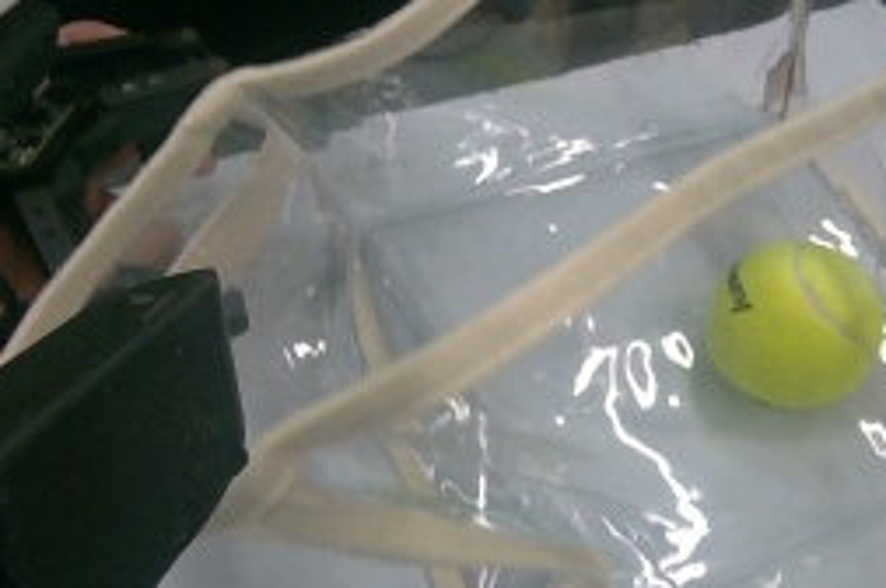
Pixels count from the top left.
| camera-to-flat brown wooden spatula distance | No flat brown wooden spatula visible |
| required jaw opening for the yellow-green tennis ball | 66 mm |
